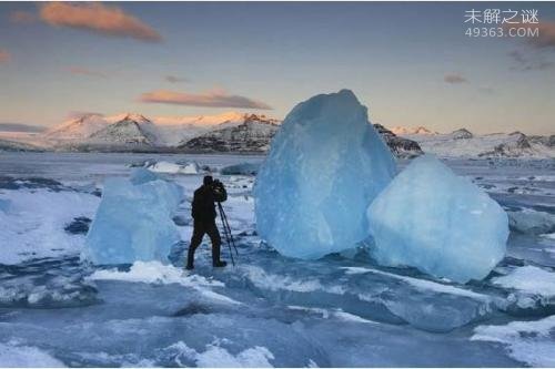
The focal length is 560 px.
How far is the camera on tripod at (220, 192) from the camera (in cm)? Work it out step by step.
Opposite edges: (217, 179), (220, 202)
Physical size ~ 40.2 cm
Size in the image = sqrt((220 - 217)**2 + (202 - 179)**2) = 23 px
Distance = focal length * physical size / size in the image = 560 * 40.2 / 23 = 978.8 cm
